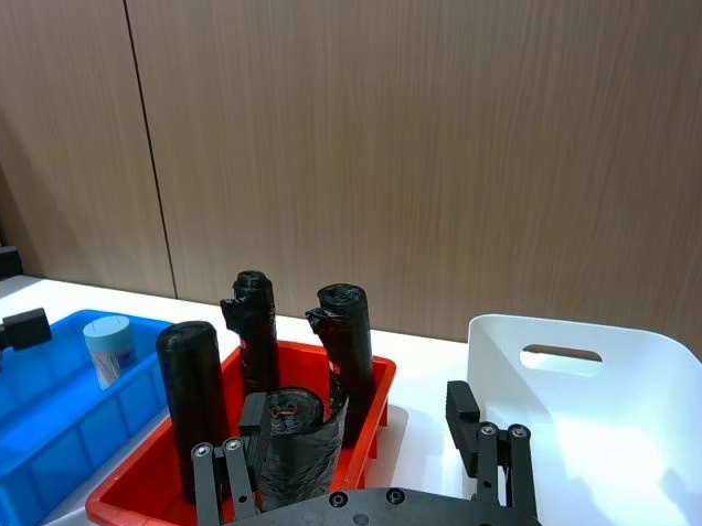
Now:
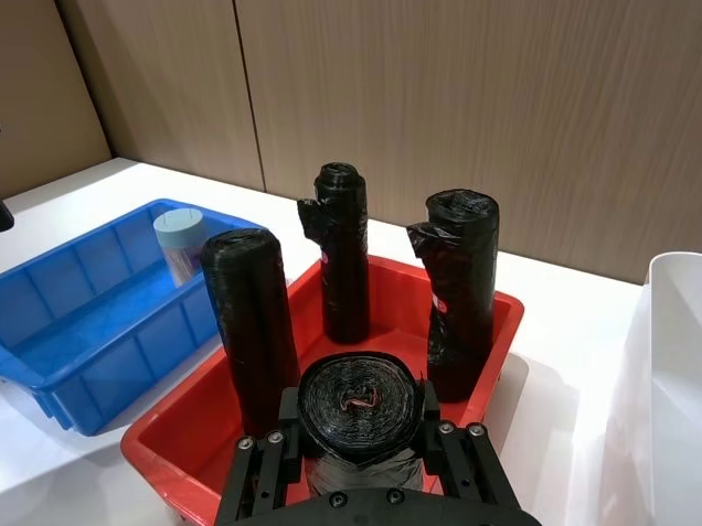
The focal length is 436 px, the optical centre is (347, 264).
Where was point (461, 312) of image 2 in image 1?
[349, 371]
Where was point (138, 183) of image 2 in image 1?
[47, 298]
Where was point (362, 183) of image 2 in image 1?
[270, 284]
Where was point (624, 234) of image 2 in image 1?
[465, 308]
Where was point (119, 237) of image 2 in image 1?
[42, 348]
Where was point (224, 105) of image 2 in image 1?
[138, 225]
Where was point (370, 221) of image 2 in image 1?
[277, 312]
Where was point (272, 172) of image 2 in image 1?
[183, 281]
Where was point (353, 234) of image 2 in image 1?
[265, 323]
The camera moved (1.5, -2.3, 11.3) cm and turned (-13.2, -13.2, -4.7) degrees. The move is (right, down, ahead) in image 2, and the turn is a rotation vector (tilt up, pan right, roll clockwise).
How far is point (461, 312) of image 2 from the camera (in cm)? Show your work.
Same point in image 1: (349, 371)
Lens distortion: small
Corrected for the turn = (349, 371) rotated by (13.2, 13.2, 4.7) degrees = (445, 274)
Parallax in y = 274 - 312 = -38 px
Pixels from centre = 274 - 264 = 10 px
Depth = (focal length × move down - pixels from centre × move ahead) / parallax = (436 × (-2.3) - 10 × 11.3) / (-38) = (-1002.8 - 113) / (-38) = -1115.8 / (-38) = 29.4 cm
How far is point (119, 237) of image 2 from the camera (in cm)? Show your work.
Same point in image 1: (42, 348)
Lens distortion: small
Corrected for the turn = (42, 348) rotated by (13.2, 13.2, 4.7) degrees = (174, 224)
Parallax in x = 174 - 119 = 55 px
Pixels from centre = 174 - 347 = -173 px
Depth = (focal length × move right - pixels from centre × move ahead) / parallax = (436 × 1.5 - (-173) × 11.3) / 55 = (654 - (-1954.9)) / 55 = 2608.9 / 55 = 47.4 cm
